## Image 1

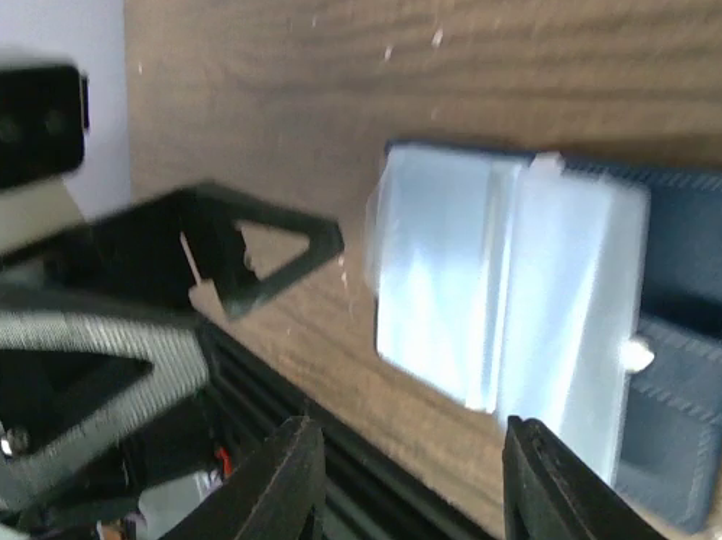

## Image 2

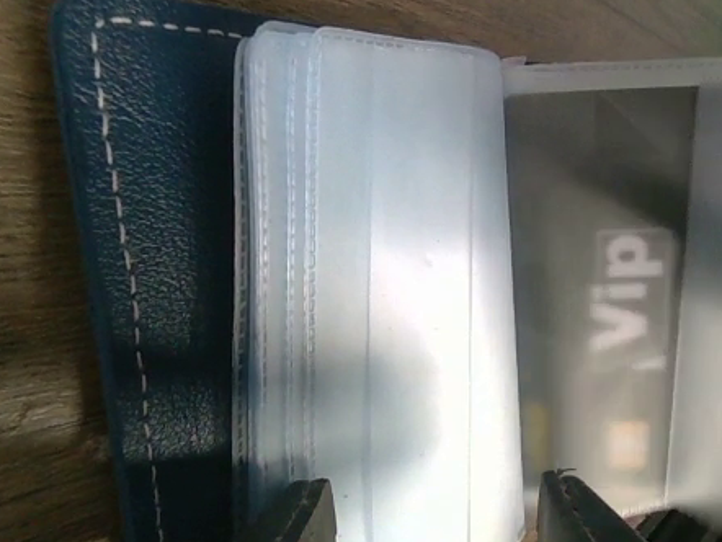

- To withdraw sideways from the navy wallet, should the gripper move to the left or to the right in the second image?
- Right.
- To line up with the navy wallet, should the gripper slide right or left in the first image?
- Right.
